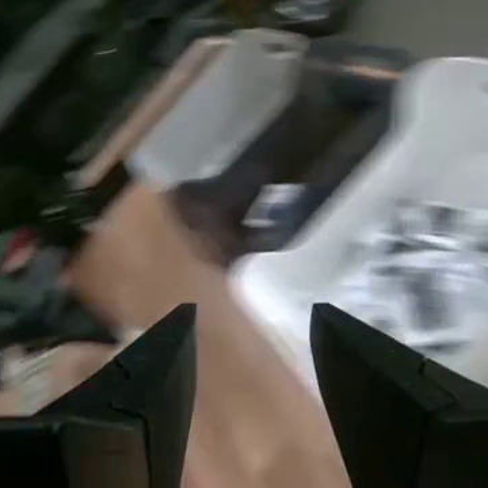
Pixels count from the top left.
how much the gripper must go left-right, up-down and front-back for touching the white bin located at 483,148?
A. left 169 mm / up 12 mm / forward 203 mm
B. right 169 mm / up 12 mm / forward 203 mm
B.
